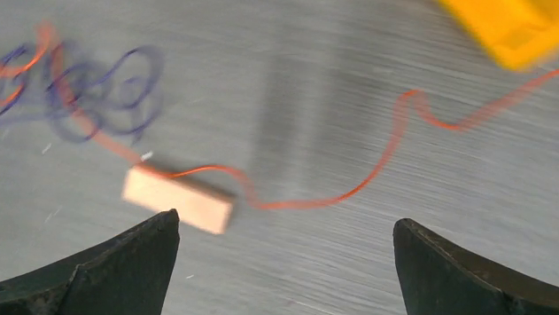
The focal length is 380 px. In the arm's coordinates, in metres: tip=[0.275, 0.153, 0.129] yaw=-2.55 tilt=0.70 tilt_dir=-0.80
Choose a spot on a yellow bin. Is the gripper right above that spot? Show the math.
Yellow bin: at (528, 6)
Going straight down, the gripper lands at: (312, 171)
Offset right in the image ≈ 0.107 m
Offset up in the image ≈ 0.093 m
Image right, in the arm's axes = (cos(yaw), sin(yaw)) = (cos(-2.55), sin(-2.55)) = (-0.830, -0.558)
Image up, in the arm's axes = (-sin(yaw), cos(yaw)) = (0.558, -0.830)
Move = offset right × image right + offset up × image up = 0.107 × (-0.830, -0.558) + 0.093 × (0.558, -0.830) = (-0.037, -0.137) m
Goal = tip + move = (0.275, 0.153) + (-0.037, -0.137) = (0.238, 0.016) m
Length of the move = √((-0.037)² + (-0.137)²) = 0.142 m
Lined up (within 0.02 m)? 0.142 ≥ 0.02, so no
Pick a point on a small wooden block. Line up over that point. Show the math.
Small wooden block: at (160, 192)
Going straight down, the gripper lands at: (312, 171)
Offset right in the image ≈ -0.105 m
Offset up in the image ≈ -0.017 m
Image right, in the arm's axes = (cos(yaw), sin(yaw)) = (cos(-2.55), sin(-2.55)) = (-0.830, -0.558)
Image up, in the arm's axes = (-sin(yaw), cos(yaw)) = (0.558, -0.830)
Move = offset right × image right + offset up × image up = -0.105 × (-0.830, -0.558) + (-0.017) × (0.558, -0.830) = (0.078, 0.073) m
Goal = tip + move = (0.275, 0.153) + (0.078, 0.073) = (0.353, 0.226) m
Length of the move = √(0.078² + 0.073²) = 0.107 m
Already lined up (within 0.02 m)? 0.107 ≥ 0.02, so no
